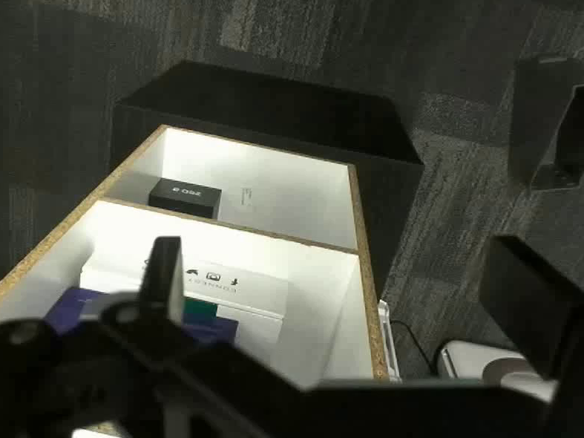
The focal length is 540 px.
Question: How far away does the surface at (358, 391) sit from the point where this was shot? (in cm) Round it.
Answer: The surface at (358, 391) sits about 9 cm away.

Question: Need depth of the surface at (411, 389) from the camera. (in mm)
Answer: That's 96 mm.

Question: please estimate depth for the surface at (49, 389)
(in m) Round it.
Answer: Approximately 0.09 m.

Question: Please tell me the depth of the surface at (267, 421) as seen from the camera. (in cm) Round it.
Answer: It's about 8 cm away.

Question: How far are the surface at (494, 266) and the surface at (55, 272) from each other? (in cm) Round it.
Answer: It's about 30 cm.

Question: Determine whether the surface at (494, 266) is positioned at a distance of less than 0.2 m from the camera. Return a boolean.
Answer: True

